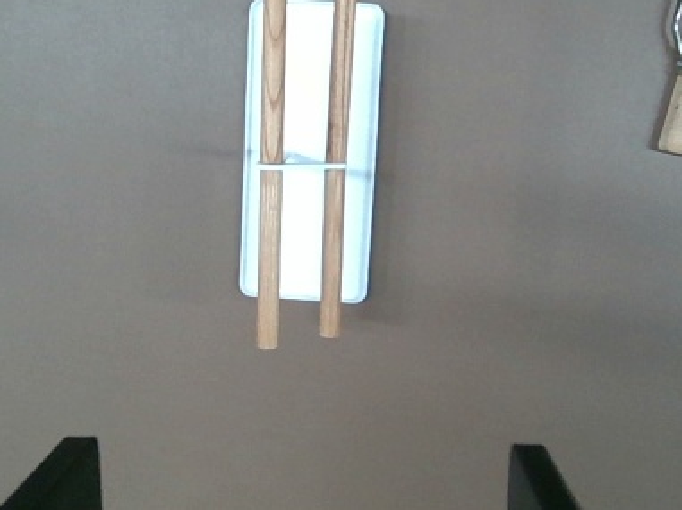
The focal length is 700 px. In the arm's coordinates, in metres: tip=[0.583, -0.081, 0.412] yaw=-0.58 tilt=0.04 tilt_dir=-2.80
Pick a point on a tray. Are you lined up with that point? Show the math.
Tray: pixel (369, 142)
Going straight down, the gripper lands at: (346, 255)
Error right in the image ≈ 0.018 m
Error up in the image ≈ 0.076 m
Image right, in the arm's axes = (cos(yaw), sin(yaw)) = (cos(-0.58), sin(-0.58)) = (0.836, -0.548)
Image up, in the arm's axes = (-sin(yaw), cos(yaw)) = (0.548, 0.836)
Move = error right × image right + error up × image up = 0.018 × (0.836, -0.548) + 0.076 × (0.548, 0.836) = (0.057, 0.054) m
New position = tip + move = (0.583, -0.081) + (0.057, 0.054) = (0.640, -0.027) m
Distance to move = √(0.057² + 0.054²) = 0.079 m
Lined up (within 0.02 m)? 0.079 ≥ 0.02, so no
